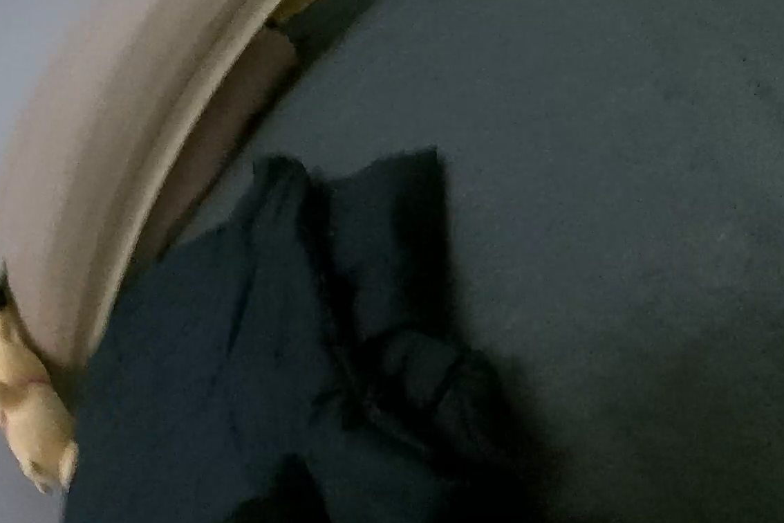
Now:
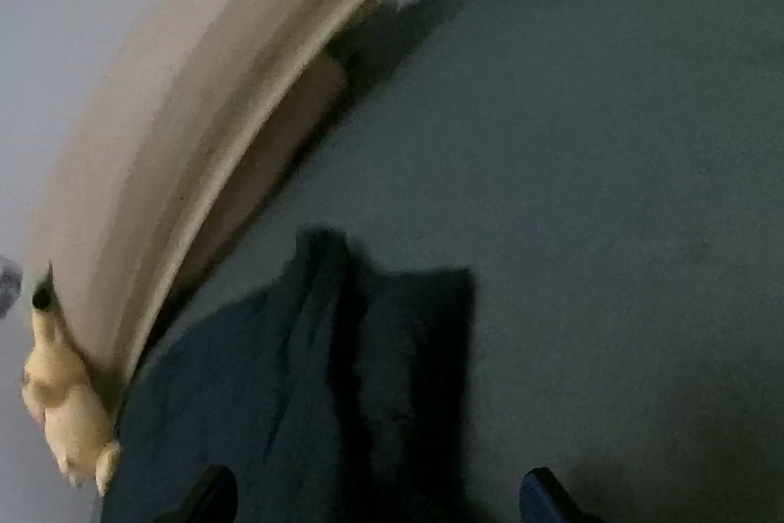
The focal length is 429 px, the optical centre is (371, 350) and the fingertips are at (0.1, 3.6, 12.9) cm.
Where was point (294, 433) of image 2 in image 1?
[263, 310]
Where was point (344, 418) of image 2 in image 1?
[322, 276]
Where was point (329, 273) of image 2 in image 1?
[290, 178]
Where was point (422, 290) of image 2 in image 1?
[394, 164]
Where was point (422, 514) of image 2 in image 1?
[432, 355]
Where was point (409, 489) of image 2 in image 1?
[411, 328]
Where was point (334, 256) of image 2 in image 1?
[294, 171]
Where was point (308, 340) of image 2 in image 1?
[273, 231]
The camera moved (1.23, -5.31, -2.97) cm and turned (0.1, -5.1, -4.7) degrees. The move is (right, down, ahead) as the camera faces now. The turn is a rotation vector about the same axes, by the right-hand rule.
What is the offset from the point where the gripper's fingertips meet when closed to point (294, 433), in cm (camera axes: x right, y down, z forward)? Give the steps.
In image 1: (263, 310)
Lens distortion: small
With the camera's turn undone = (263, 310) rotated by (-0.1, 5.1, 4.7) degrees = (306, 304)
Shift in y = 304 - 433 = -129 px
Pixels from centre = 304 - 350 = -46 px
Depth = (focal length · move down - pixels from centre · move ahead) / shift = (429 · (-5.31) - (-46) · (-2.97)) / (-129) = (-2277.99 - 136.62) / (-129) = -2414.61 / (-129) = 18.7 cm
Right of the camera = (x - centre x) · depth / focal length = (294 - 371) · 18.7 / 429 = -3.4 cm
Down from the camera = (y - centre y) · depth / focal length = (433 - 350) · 18.7 / 429 = 3.6 cm
Offset = (right, down, depth) - fingertips = (-3.4, 3.6, 18.7) - (0.1, 3.6, 12.9) = (-3.5, 0.0, 5.8) cm
Between the fingers? no
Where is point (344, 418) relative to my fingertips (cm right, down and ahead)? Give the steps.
In image 1: (322, 276)
Lens distortion: small
With the camera's turn undone = (322, 276) rotated by (-0.1, 5.1, 4.7) degrees = (367, 275)
Shift in y = 275 - 418 = -143 px
Pixels from centre = 275 - 350 = -75 px
Depth = (focal length · move down - pixels from centre · move ahead) / shift = (429 · (-5.31) - (-75) · (-2.97)) / (-143) = (-2277.99 - 222.75) / (-143) = -2500.74 / (-143) = 17.5 cm
Right of the camera = (x - centre x) · depth / focal length = (344 - 371) · 17.5 / 429 = -1.1 cm
Down from the camera = (y - centre y) · depth / focal length = (418 - 350) · 17.5 / 429 = 2.8 cm
Offset = (right, down, depth) - fingertips = (-1.1, 2.8, 17.5) - (0.1, 3.6, 12.9) = (-1.2, -0.8, 4.6) cm
Between the fingers? no
